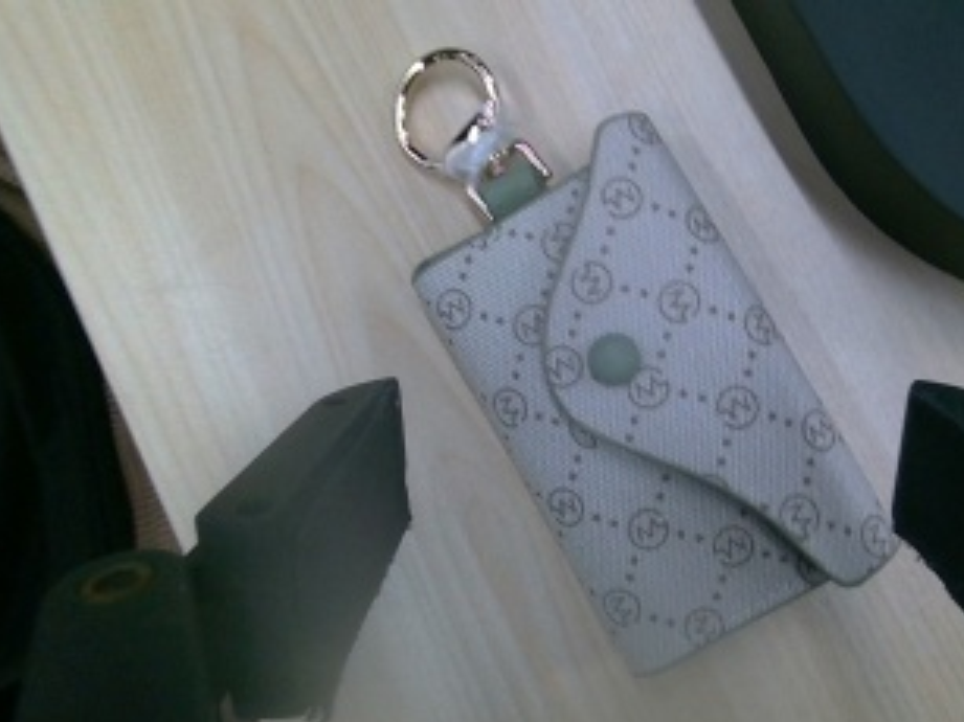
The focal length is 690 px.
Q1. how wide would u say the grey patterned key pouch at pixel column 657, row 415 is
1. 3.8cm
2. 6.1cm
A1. 2. 6.1cm

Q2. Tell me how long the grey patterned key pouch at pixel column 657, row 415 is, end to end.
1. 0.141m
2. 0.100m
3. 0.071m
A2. 2. 0.100m

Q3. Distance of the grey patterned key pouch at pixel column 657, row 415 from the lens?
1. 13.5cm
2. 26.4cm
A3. 1. 13.5cm

